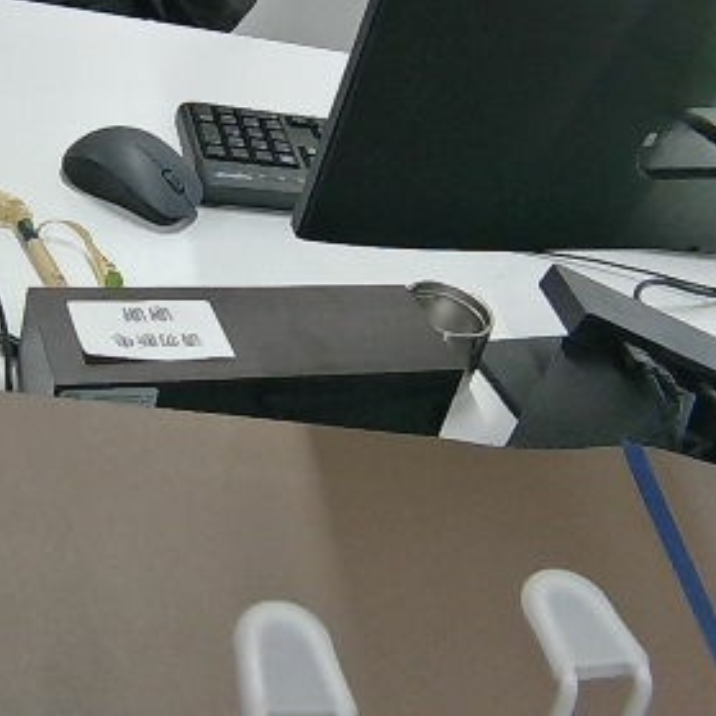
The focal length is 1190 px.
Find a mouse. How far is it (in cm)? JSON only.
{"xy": [124, 165], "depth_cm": 83.8}
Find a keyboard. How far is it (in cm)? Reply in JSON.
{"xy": [255, 155], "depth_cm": 91.0}
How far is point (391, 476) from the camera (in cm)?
50.0
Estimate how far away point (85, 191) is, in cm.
85.1
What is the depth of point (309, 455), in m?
0.500
